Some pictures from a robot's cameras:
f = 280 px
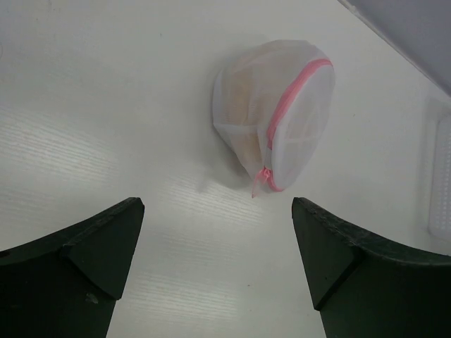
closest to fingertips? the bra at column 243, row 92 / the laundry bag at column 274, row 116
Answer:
closer: the laundry bag
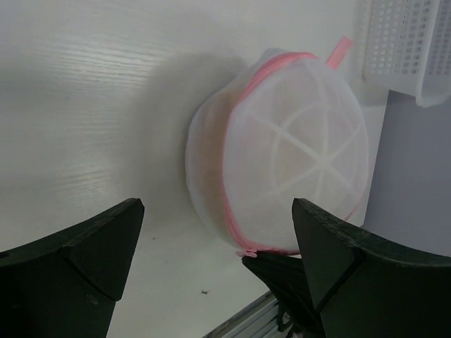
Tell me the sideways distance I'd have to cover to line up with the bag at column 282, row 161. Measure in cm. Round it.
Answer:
From here, 5 cm right.
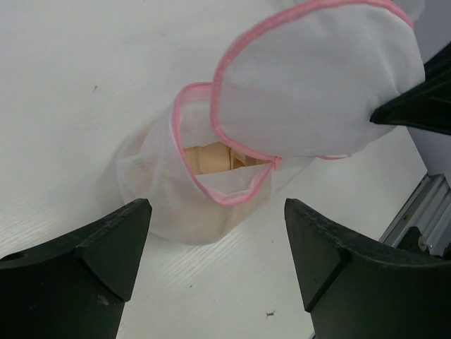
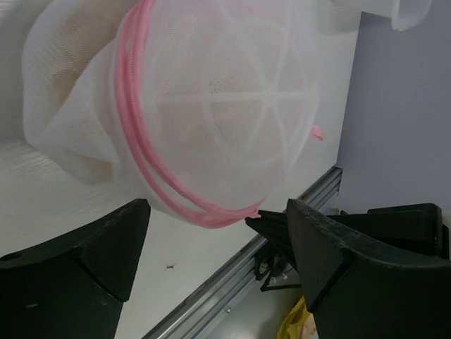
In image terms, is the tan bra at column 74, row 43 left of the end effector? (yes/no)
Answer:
Yes.
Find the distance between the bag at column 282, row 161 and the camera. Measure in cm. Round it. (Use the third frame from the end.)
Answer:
Its depth is about 21 cm.
